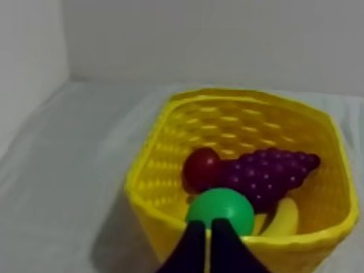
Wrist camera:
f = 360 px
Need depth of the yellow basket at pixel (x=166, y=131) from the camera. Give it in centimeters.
37.3 cm

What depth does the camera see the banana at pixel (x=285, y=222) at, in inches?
13.4 in

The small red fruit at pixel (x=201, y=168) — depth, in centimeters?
39.5 cm

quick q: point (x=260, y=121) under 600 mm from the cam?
yes

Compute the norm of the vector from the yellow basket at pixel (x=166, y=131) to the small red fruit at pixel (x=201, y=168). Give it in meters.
0.061 m

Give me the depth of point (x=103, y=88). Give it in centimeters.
66.8 cm

